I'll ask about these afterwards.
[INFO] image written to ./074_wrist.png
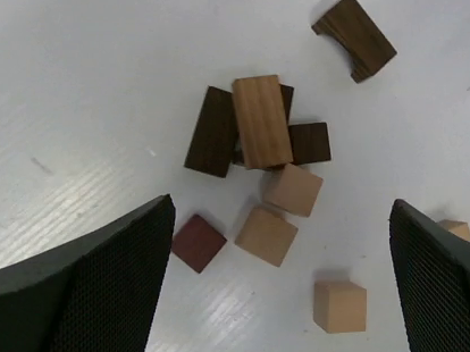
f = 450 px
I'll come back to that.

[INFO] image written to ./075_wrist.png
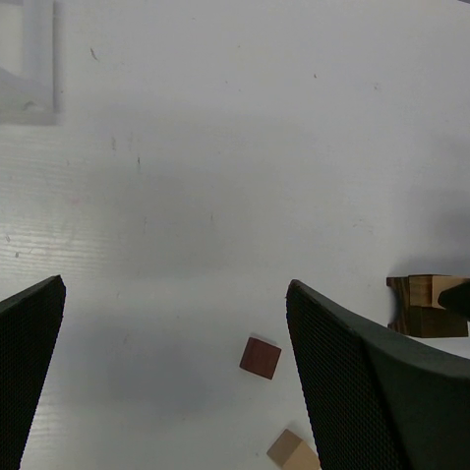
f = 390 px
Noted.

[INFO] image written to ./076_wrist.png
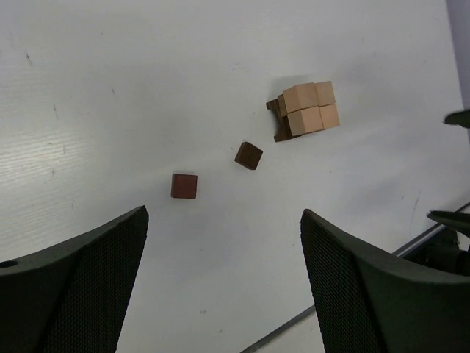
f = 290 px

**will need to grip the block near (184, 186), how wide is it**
3.1 cm.

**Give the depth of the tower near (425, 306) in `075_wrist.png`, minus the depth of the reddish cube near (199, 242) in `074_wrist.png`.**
7.1 cm.

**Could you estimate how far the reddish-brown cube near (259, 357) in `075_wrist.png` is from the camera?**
34.9 cm.

